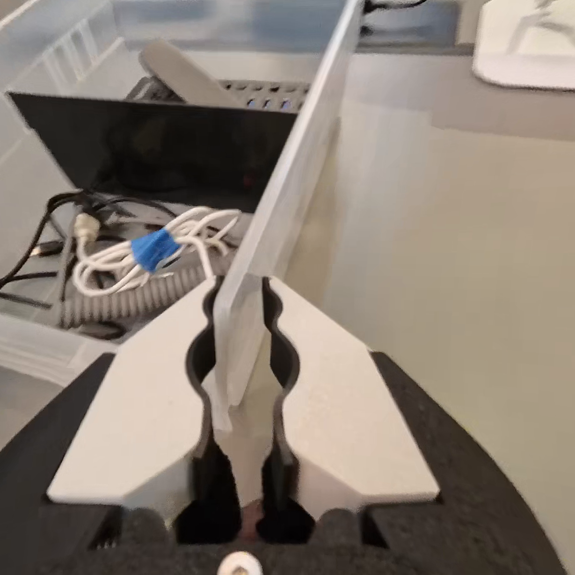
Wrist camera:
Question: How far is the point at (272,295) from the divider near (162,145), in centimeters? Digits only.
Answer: 15.8

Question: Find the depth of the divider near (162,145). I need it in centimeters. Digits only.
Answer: 23.0

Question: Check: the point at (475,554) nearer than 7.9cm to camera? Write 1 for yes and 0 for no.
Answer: 1

